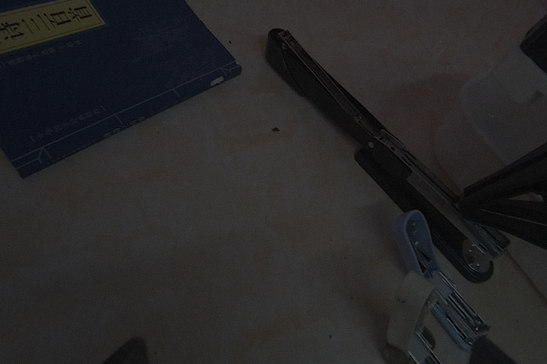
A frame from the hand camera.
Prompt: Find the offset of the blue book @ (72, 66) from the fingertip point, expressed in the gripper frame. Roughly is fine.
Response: 17 centimetres to the left; 4 centimetres up; 20 centimetres forward

